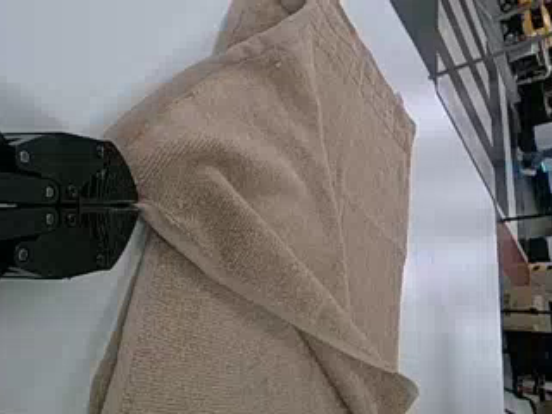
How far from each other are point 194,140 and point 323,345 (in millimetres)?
192

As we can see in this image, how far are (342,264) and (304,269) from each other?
70mm

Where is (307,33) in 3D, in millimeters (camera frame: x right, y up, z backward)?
(27, 150, -322)

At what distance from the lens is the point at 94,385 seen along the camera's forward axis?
0.591 ft

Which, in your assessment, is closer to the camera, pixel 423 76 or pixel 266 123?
pixel 266 123

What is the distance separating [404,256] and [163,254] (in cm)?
35.7

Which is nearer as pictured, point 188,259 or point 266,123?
point 188,259

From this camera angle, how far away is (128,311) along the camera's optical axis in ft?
0.642

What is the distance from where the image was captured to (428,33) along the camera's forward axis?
3862 mm

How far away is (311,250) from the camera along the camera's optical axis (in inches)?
12.32

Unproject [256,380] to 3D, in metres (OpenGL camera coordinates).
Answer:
(-0.014, -0.118, -0.253)

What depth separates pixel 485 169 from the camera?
4854mm

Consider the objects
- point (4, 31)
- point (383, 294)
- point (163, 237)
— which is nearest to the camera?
point (4, 31)

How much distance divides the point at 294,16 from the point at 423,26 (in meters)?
4.103

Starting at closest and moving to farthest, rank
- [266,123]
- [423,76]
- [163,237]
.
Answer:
[163,237], [266,123], [423,76]

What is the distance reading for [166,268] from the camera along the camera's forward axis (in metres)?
0.216

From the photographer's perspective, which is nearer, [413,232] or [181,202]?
[181,202]

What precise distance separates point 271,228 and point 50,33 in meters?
0.181

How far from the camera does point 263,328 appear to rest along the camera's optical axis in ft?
0.871

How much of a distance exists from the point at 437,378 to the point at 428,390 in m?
0.037

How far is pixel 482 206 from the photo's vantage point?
0.858 m

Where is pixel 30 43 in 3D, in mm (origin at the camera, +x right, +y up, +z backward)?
(-120, 80, -176)

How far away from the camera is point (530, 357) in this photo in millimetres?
3664
